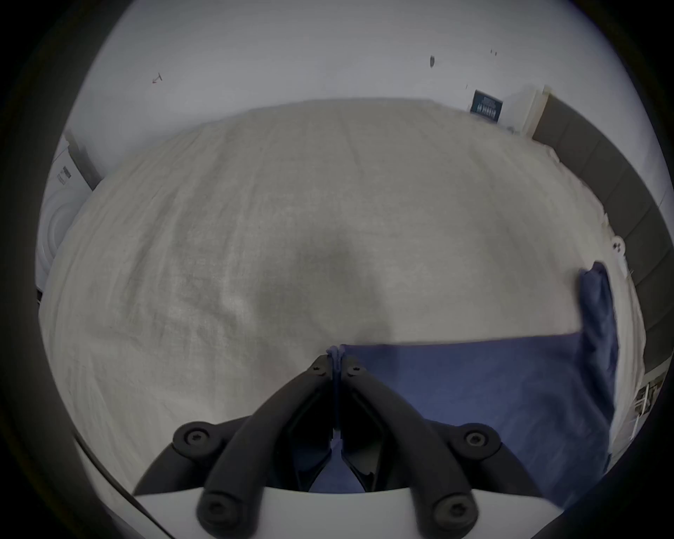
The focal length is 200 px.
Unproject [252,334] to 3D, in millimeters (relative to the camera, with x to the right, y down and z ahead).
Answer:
(-59, 45, 126)

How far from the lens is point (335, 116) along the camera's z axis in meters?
0.347

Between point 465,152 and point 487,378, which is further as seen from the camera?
point 465,152

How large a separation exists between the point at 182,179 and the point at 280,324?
293 millimetres

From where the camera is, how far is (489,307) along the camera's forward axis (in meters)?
0.137

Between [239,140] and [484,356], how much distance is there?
463mm

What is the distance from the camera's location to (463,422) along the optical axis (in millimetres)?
94

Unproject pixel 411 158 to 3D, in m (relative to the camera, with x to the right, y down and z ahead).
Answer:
(0.107, -0.162, 0.247)

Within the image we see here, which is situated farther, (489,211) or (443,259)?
(489,211)

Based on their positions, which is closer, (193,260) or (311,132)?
(193,260)

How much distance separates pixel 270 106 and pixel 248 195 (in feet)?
1.707

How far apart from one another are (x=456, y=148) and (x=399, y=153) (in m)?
0.142

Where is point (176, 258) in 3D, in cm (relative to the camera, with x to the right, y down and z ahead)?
(-16.0, -1.1, 15.5)

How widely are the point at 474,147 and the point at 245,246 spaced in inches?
17.51

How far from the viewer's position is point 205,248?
16.1 cm

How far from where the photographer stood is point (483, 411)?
96 mm

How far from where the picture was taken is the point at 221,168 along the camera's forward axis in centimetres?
23.6

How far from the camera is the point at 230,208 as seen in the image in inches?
7.41

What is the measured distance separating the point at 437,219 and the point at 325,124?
0.296 metres

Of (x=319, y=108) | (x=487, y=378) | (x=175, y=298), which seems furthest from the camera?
(x=319, y=108)

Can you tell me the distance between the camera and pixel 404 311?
0.137 metres

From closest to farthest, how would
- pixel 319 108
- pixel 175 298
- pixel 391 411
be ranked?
pixel 391 411 → pixel 175 298 → pixel 319 108

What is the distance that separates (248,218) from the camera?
180 mm
